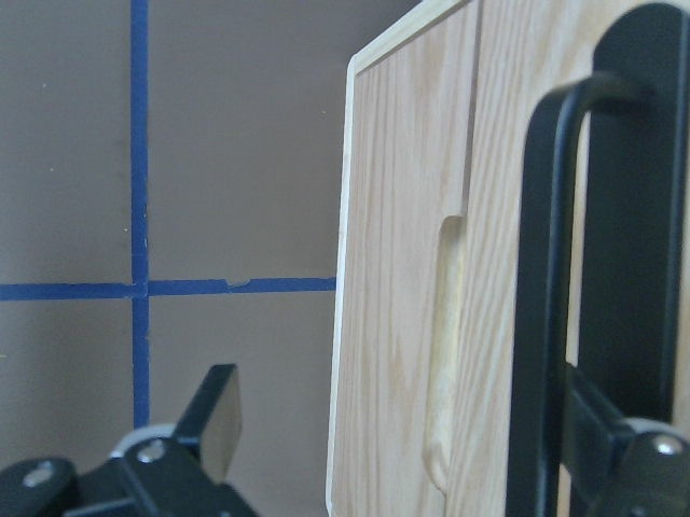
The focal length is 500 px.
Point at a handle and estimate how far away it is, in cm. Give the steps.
Pixel: (539, 324)
Endpoints: (505, 494), (594, 73)
Size in the image = sqrt((594 - 505)^2 + (494 - 73)^2) = 430 px
True size ≈ 11.5 cm
Depth = focal length * true size / size in the image = 500 * 11.5 / 430 = 13.4 cm
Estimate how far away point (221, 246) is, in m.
0.338
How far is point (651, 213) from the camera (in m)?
0.129
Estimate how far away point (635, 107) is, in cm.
13.1
